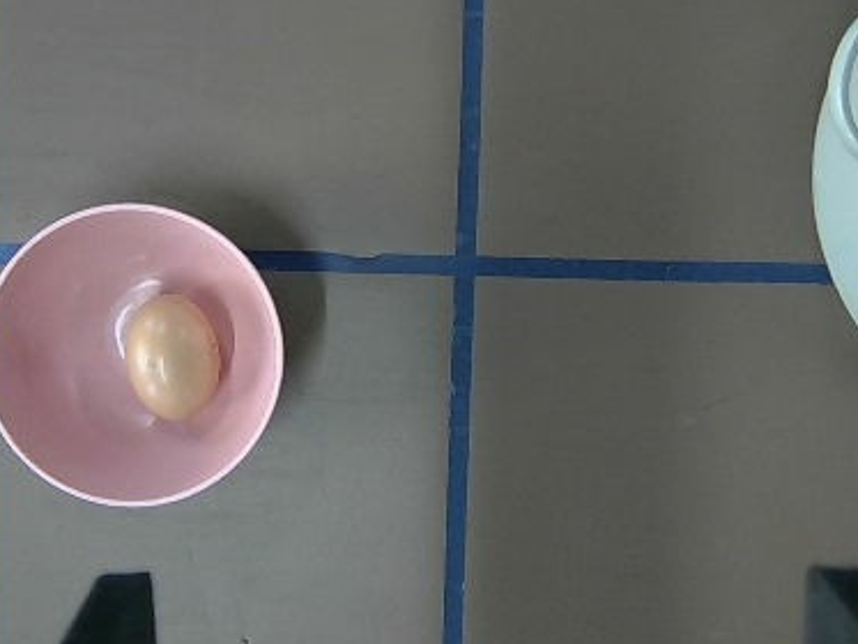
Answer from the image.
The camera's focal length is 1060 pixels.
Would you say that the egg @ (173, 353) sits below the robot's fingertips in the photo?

No.

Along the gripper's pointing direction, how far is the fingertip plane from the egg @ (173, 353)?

It's 34.2 centimeters.

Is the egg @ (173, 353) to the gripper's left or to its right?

My answer: left.

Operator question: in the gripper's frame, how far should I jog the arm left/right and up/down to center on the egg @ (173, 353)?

It's 11.5 centimeters left and 4.4 centimeters down in the gripper's frame.

